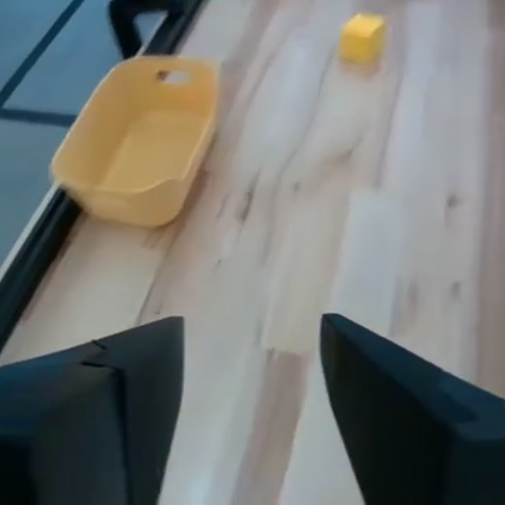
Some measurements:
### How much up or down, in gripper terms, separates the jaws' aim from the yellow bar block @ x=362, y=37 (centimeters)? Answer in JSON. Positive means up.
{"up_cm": 10.6}

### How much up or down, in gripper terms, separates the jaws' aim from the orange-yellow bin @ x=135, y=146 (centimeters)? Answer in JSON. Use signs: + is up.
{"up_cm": 0.6}

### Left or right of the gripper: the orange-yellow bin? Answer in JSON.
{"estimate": "left"}

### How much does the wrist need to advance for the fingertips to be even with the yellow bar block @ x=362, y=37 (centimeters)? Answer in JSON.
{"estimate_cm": 37.8}

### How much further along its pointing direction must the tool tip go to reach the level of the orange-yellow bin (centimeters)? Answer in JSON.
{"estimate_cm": 35.1}

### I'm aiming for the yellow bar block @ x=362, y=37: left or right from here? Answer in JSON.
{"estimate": "right"}

